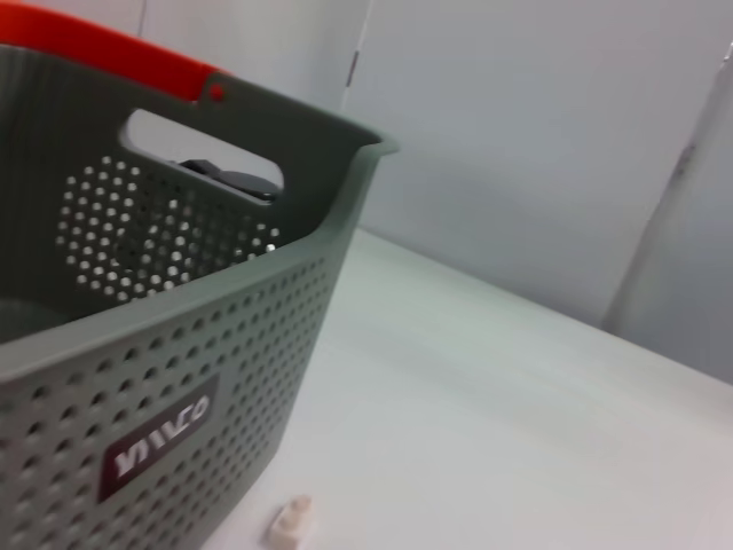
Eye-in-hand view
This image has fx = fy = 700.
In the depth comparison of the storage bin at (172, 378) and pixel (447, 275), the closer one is the storage bin at (172, 378).
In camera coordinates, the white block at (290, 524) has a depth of 0.346 metres.
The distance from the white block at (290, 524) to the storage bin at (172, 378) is 0.156 metres.
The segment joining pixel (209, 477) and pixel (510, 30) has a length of 0.651 metres.
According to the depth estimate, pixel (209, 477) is 0.284 metres from the camera.
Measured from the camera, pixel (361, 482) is 0.409 metres away.
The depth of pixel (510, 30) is 0.779 metres.
